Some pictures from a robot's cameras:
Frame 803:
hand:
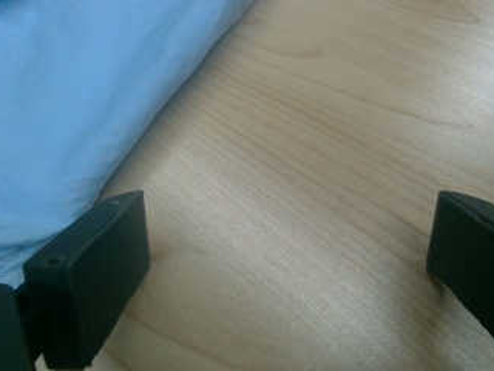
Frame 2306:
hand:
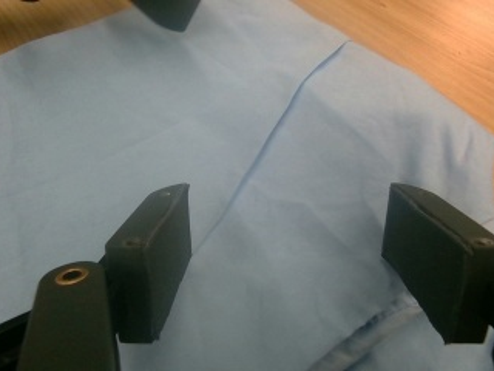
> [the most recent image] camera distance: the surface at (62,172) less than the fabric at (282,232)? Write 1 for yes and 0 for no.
0
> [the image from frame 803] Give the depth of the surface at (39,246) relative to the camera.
0.095 meters
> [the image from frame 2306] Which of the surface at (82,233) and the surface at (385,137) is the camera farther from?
the surface at (385,137)
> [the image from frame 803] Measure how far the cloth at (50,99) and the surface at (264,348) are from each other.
0.108 meters
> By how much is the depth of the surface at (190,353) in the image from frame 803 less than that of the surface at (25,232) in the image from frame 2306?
0.048 meters
